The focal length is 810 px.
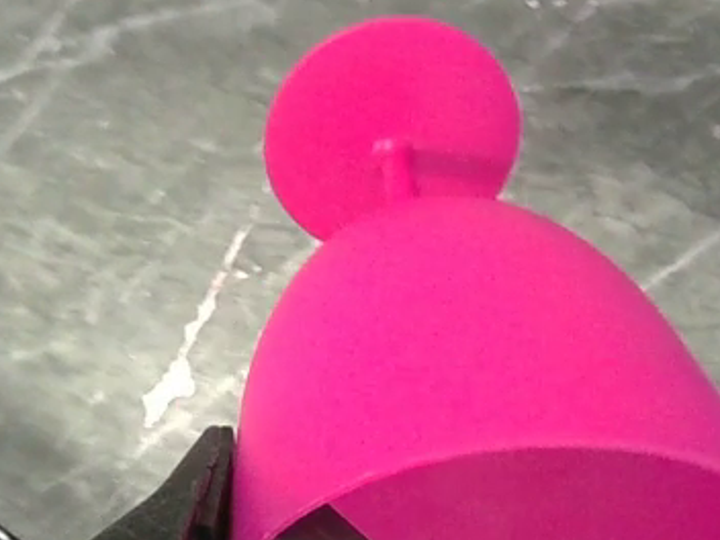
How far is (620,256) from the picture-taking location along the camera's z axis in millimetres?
356

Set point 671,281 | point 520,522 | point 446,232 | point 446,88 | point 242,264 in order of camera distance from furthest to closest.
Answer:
point 242,264 > point 671,281 > point 446,88 > point 520,522 > point 446,232

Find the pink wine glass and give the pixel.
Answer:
(491, 375)

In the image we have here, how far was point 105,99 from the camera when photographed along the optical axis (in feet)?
1.324

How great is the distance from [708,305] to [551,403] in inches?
11.16

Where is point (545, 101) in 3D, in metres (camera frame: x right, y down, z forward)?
(0.078, -0.071, 0.361)

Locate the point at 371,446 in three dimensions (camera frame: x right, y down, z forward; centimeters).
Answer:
(0.1, 2.1, 9.3)

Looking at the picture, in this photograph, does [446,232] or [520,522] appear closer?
[446,232]

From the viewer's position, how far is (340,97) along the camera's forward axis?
22.9 cm

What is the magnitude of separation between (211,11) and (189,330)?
15.4 centimetres

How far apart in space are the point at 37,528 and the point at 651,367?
0.399m

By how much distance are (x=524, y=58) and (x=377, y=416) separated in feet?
0.968

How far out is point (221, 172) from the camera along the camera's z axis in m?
0.391

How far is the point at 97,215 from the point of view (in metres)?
0.406

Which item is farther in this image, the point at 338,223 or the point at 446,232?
the point at 338,223

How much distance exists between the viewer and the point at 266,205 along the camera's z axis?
15.24 inches

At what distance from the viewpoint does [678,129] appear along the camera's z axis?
0.351 metres

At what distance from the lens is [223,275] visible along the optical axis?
0.392 m
